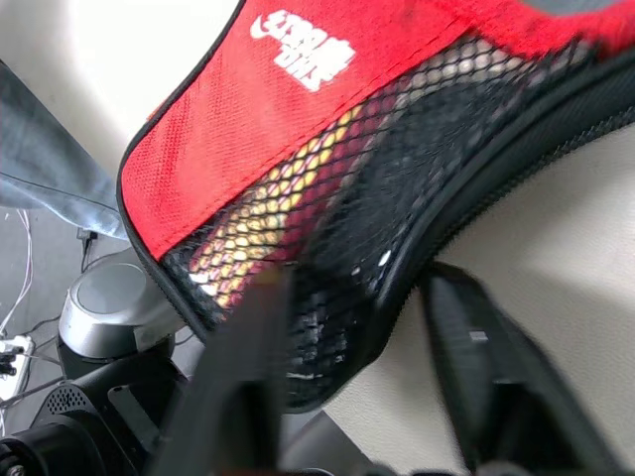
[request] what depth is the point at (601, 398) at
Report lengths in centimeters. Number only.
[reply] 9.4
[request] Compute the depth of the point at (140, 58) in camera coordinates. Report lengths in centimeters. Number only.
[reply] 18.8
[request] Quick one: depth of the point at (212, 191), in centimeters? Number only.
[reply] 11.8
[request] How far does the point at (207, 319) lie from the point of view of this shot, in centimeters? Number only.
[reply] 11.0
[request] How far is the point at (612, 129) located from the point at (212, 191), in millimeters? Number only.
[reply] 100
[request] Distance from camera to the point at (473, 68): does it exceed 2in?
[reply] yes
